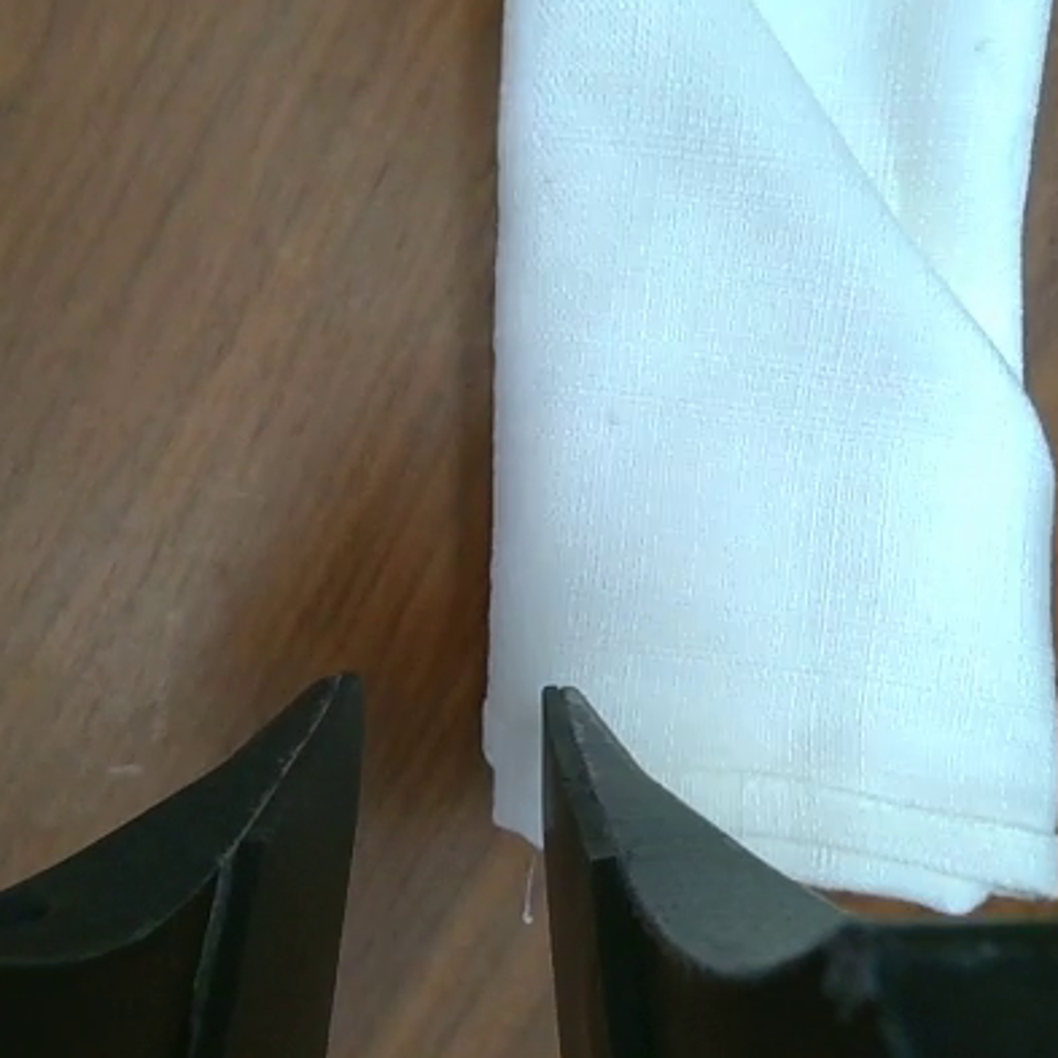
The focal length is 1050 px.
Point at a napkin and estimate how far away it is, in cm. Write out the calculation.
Pixel: (773, 469)
Edges: (496, 391), (1026, 395)
Size in pixels = sqrt((1026 - 496)^2 + (395 - 391)^2) = 530 px
Actual size ≈ 8.2 cm
Distance = focal length * actual size / size in pixels = 1050 * 8.2 / 530 = 16.2 cm
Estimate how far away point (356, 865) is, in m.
0.191
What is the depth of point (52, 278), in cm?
17.3
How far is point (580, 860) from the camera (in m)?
0.090
